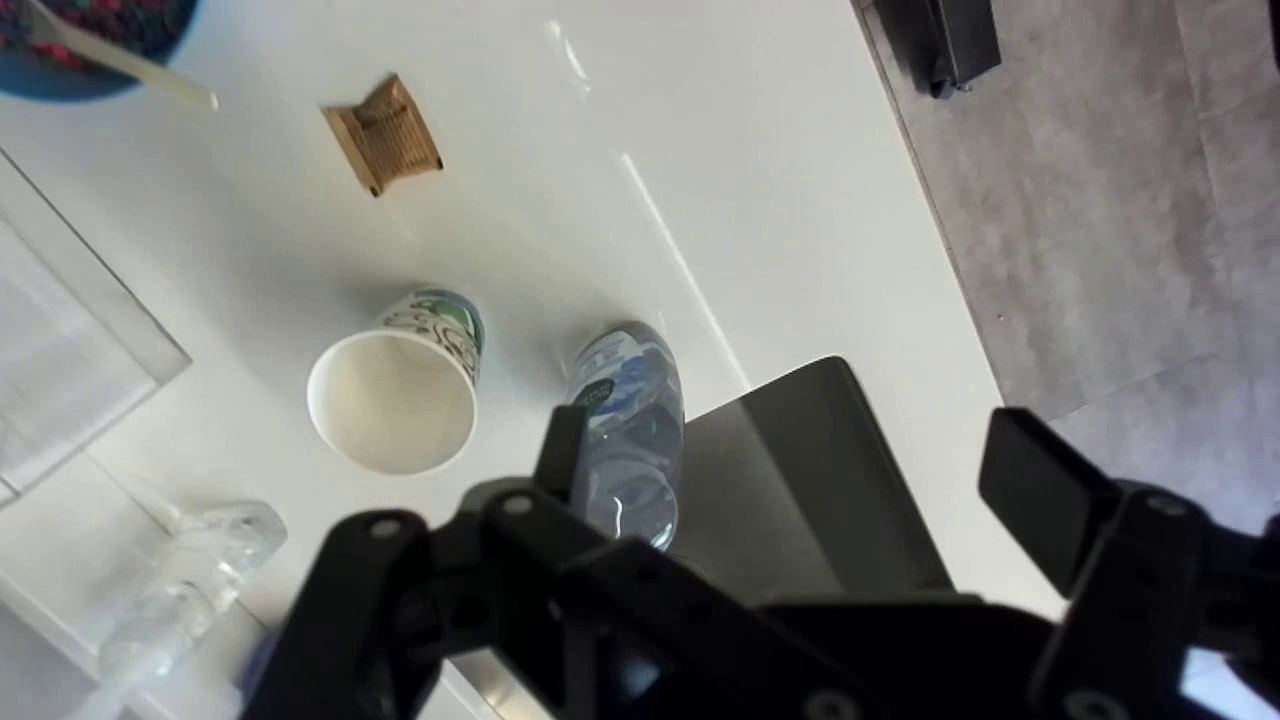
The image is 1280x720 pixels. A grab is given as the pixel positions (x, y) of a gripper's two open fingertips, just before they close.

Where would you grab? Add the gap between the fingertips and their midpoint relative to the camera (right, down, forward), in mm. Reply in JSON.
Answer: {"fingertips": [[330, 327], [492, 380]], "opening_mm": 90, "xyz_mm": [-127, -4, 403]}

